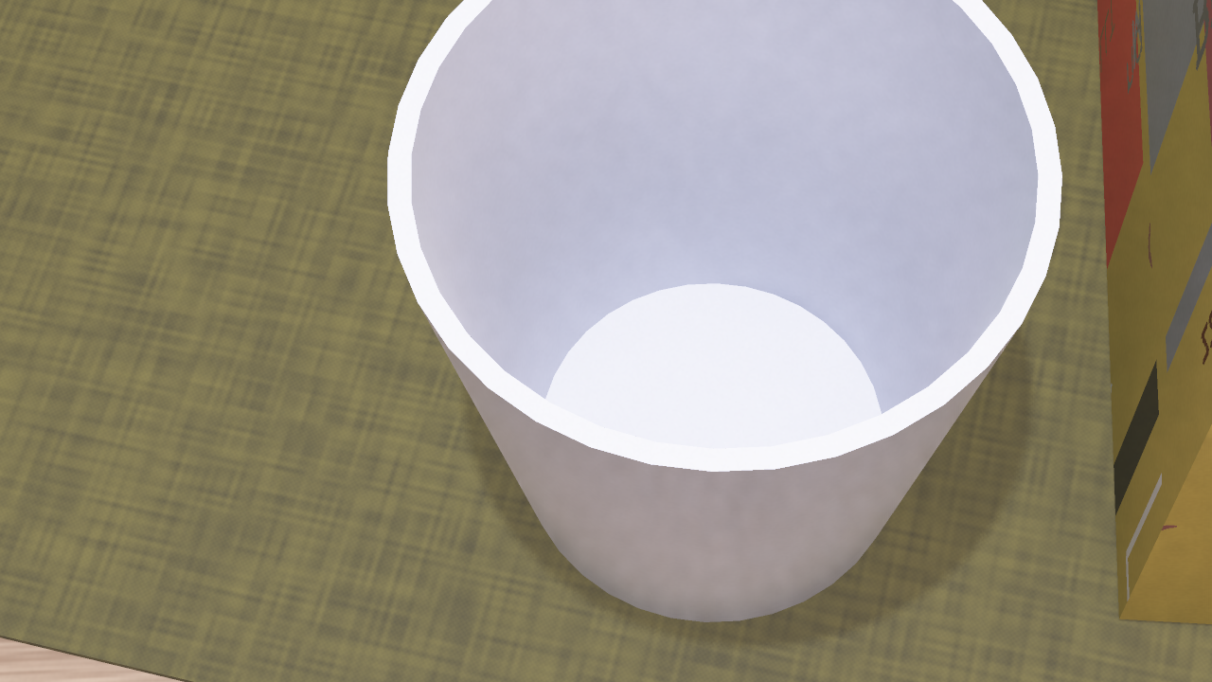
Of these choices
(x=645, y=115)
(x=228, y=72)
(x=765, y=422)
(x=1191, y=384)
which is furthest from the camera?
(x=228, y=72)

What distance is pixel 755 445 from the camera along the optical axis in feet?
1.204

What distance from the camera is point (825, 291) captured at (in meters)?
0.371

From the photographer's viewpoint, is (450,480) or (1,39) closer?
(450,480)

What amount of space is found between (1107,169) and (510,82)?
0.381 feet

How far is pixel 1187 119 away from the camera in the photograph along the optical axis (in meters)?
0.321

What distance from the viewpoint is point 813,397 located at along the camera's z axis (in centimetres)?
37.1

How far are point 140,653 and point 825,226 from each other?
4.85 inches

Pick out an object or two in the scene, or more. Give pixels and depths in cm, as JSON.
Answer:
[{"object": "cup", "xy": [721, 266], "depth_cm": 37.7}]

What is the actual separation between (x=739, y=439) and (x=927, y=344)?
0.038 metres

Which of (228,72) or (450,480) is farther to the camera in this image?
(228,72)

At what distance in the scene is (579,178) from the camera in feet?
1.148

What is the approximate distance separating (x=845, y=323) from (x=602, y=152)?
0.169 feet

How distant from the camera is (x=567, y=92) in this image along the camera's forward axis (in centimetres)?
33.5

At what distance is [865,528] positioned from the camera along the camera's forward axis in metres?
0.330

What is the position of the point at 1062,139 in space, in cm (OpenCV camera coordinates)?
(7.7, -3.4, 39.7)

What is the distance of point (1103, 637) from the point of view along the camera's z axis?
0.355 metres

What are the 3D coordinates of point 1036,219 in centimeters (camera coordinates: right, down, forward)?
(5.4, -1.5, 29.3)
